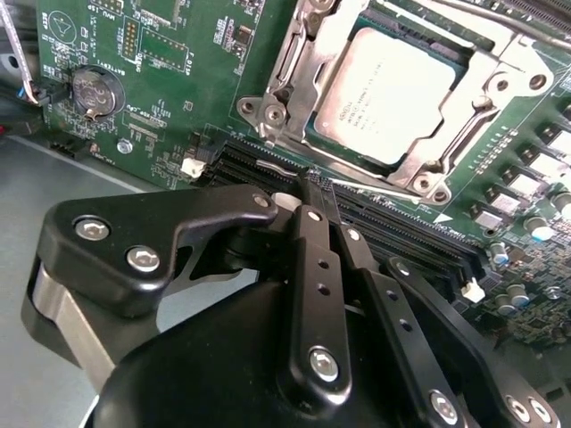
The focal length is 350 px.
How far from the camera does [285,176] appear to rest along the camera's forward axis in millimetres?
168

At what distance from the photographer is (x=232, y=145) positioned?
0.158 metres

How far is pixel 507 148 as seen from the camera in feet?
0.462

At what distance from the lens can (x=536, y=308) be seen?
0.615 ft

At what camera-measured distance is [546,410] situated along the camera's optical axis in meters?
0.082

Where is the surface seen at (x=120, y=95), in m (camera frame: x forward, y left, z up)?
(0.159, 0.074, 0.052)

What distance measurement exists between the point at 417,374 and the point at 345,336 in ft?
0.052

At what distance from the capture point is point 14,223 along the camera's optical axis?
0.480 feet

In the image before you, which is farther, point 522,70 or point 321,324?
point 522,70

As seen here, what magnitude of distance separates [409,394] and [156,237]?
0.203 ft

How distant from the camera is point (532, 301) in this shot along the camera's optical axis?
18.6 cm

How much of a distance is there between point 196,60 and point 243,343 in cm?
11.9

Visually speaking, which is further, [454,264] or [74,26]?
[454,264]

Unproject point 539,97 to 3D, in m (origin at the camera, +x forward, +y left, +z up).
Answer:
(0.128, -0.093, 0.042)

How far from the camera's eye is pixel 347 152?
0.152 meters

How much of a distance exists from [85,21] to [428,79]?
139mm

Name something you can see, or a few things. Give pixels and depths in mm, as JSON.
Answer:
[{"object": "cpu cover", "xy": [486, 85], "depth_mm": 124}]

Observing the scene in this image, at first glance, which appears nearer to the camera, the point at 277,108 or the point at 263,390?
the point at 263,390
